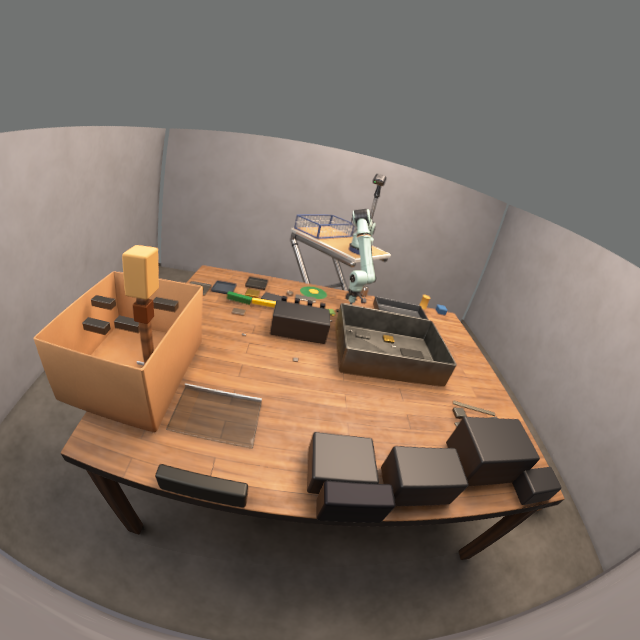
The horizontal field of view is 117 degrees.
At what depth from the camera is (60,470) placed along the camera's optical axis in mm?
1197

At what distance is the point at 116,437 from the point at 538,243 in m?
3.70

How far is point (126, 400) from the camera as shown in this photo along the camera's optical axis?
2.673 ft

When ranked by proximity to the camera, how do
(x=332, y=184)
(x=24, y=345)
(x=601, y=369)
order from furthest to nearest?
1. (x=332, y=184)
2. (x=601, y=369)
3. (x=24, y=345)

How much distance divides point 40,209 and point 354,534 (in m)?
2.77

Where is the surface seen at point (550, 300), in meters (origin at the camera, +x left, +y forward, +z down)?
(-2.215, 2.455, -0.187)

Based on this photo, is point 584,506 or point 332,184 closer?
point 584,506

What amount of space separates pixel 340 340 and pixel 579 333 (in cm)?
218.2

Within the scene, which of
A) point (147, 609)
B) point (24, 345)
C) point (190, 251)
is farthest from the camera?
point (190, 251)

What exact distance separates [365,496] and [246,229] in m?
3.17

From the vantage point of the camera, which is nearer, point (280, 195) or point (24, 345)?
point (24, 345)

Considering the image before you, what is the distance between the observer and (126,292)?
75.9 centimetres

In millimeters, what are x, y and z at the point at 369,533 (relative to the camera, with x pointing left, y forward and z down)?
(-265, 1402, 1144)

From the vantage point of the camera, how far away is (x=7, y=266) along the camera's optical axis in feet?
4.03

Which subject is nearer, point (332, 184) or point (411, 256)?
point (332, 184)

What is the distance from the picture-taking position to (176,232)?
11.058 ft

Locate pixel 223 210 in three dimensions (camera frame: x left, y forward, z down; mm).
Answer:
(1080, 3262, -1225)

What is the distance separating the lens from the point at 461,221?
130.06 inches

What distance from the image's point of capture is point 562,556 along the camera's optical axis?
1215 mm

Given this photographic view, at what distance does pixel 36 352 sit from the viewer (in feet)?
5.32

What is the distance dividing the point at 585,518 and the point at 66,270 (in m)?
4.45

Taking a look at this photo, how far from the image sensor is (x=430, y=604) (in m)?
1.04

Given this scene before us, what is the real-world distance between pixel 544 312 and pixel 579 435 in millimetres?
1241
